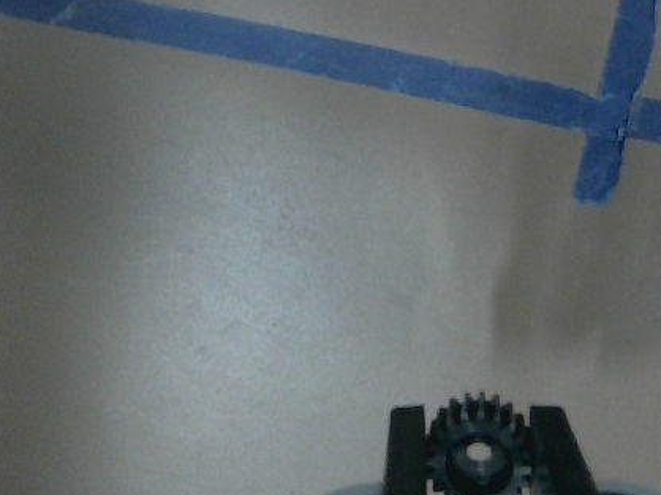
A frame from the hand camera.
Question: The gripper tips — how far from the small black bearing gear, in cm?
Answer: 0.9 cm

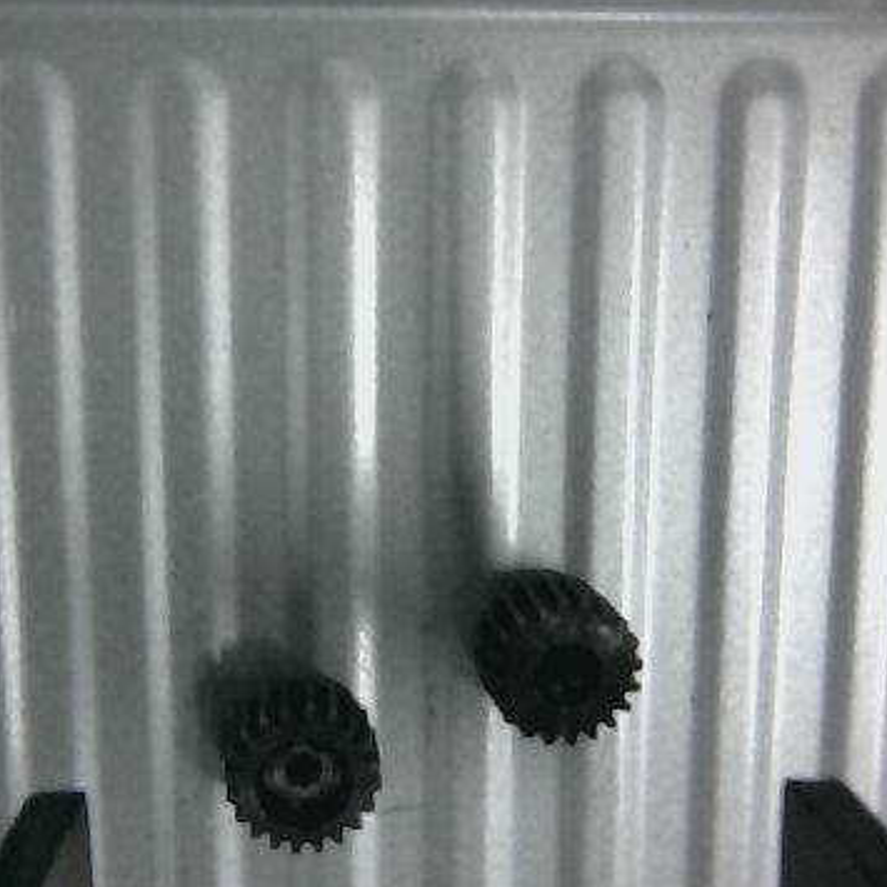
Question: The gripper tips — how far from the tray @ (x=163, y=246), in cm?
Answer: 8.6 cm

